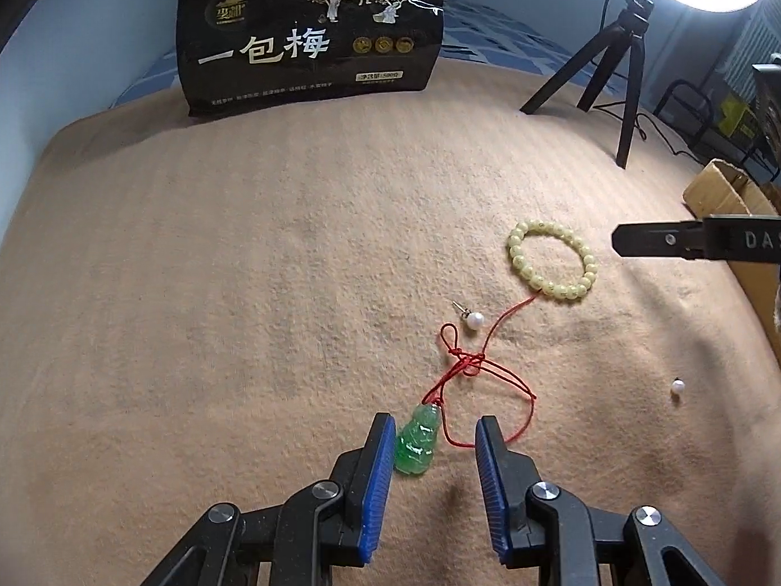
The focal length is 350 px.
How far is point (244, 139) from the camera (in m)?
0.202
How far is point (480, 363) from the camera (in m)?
0.153
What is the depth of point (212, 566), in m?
0.047
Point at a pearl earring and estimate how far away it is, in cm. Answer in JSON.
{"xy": [474, 320], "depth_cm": 16.1}
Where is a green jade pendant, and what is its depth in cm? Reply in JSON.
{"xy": [414, 447], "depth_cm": 12.9}
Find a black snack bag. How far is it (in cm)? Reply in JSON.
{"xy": [389, 41], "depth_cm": 21.9}
